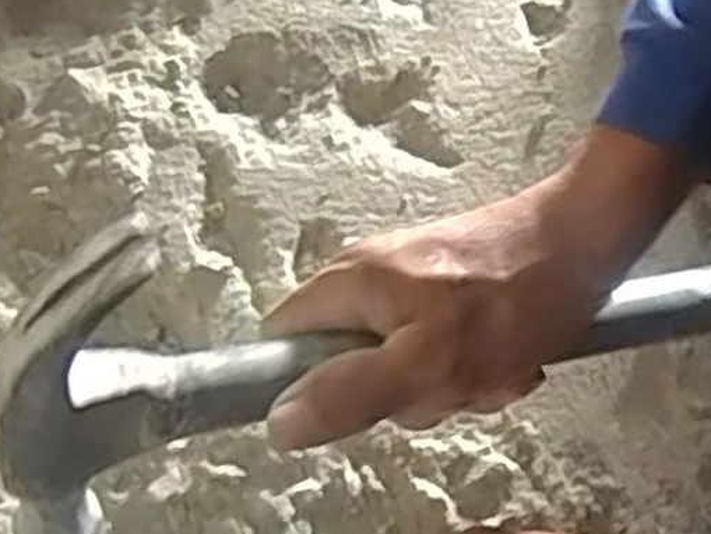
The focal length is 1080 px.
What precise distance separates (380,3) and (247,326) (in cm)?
18.2

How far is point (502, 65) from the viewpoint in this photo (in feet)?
1.832

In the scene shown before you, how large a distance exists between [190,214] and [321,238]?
66mm

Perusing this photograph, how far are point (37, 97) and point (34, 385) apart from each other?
11.01 inches

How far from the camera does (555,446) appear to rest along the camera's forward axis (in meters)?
0.514

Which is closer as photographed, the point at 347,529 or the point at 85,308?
the point at 85,308

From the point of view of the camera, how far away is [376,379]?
346 millimetres

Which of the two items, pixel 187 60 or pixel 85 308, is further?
pixel 187 60

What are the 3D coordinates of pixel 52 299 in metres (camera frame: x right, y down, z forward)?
(-0.087, 0.009, 0.317)

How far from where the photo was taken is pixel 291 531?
1.650 ft

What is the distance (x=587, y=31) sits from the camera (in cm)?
56.2

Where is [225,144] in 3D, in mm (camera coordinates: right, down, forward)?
(-65, -62, 554)

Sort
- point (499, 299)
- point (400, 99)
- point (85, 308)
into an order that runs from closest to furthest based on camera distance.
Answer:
point (85, 308) → point (499, 299) → point (400, 99)

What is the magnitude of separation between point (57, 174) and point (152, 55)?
0.255ft

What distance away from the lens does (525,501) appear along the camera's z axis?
50.8 cm

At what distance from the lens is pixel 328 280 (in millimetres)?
365

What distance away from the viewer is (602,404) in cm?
51.8

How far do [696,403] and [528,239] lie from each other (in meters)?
0.216

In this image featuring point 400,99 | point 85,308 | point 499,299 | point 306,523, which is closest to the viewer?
point 85,308

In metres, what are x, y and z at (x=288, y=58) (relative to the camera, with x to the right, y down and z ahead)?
(-0.034, -0.107, 0.563)

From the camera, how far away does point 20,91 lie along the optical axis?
55.9 cm

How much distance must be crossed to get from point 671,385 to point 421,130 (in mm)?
178
